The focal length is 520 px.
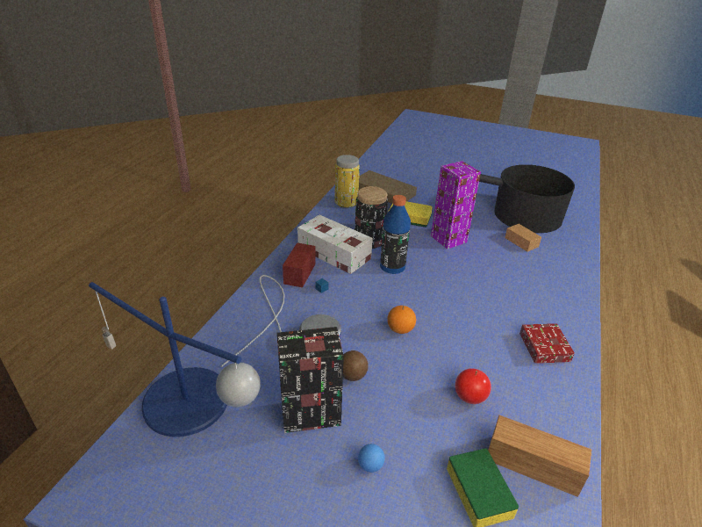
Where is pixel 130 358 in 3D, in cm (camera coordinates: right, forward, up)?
(-88.4, 207.0, -38.1)

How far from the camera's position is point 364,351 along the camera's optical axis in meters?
1.045

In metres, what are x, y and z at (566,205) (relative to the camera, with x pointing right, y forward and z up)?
(0.591, 1.419, 0.158)

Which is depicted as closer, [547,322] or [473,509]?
[473,509]

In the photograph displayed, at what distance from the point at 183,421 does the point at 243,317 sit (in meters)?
0.286

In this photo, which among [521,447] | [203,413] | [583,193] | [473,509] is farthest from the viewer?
[583,193]

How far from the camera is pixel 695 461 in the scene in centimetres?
177.3

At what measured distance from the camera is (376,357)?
1.032 meters

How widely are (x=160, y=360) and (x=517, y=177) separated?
1.508m

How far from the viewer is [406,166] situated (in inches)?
69.35

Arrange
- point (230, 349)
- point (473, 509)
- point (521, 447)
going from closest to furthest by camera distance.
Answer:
1. point (473, 509)
2. point (521, 447)
3. point (230, 349)

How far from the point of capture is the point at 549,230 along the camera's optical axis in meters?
1.440

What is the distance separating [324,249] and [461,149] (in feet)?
2.839

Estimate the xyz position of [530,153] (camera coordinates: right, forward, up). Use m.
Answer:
(0.655, 1.888, 0.402)

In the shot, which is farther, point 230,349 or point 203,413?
point 230,349

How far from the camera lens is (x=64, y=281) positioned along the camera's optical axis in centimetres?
245.5

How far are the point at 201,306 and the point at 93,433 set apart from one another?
0.710 meters

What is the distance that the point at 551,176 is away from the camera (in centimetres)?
151.9

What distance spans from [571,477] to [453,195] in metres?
0.698

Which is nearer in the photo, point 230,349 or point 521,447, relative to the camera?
point 521,447

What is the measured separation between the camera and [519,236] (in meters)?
1.366

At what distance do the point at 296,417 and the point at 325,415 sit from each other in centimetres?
5.1

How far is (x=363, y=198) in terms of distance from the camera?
1268 mm
